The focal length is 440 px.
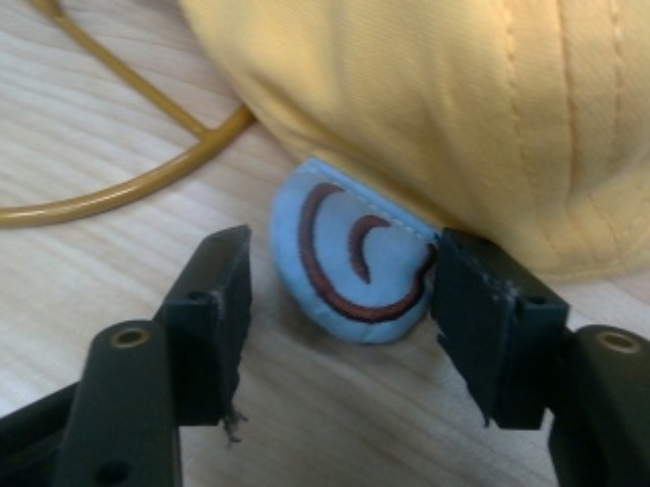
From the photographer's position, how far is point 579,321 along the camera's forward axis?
0.383 feet

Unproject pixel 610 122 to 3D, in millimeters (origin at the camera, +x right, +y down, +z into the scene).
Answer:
(46, -20, 74)

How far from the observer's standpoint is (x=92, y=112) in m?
0.13

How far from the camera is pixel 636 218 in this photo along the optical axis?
0.10 m

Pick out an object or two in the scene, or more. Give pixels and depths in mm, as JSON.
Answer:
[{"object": "yellow cap", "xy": [521, 112], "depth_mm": 74}]

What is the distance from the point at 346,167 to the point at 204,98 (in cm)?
6.3

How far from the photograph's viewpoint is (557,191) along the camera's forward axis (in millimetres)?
88

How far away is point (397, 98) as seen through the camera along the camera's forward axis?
85 mm

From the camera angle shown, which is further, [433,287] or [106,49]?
[106,49]

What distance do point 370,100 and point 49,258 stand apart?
0.09m

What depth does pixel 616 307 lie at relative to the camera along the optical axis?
12.0 cm

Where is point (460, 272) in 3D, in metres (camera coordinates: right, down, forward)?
(0.025, 0.005, 0.084)

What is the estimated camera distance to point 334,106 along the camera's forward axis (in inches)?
3.76

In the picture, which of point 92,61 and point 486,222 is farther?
point 92,61

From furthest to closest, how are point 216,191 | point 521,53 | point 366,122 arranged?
point 216,191, point 366,122, point 521,53

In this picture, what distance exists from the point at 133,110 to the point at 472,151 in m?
0.10

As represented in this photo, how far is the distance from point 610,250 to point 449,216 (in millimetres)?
46

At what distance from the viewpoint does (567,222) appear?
9.5cm
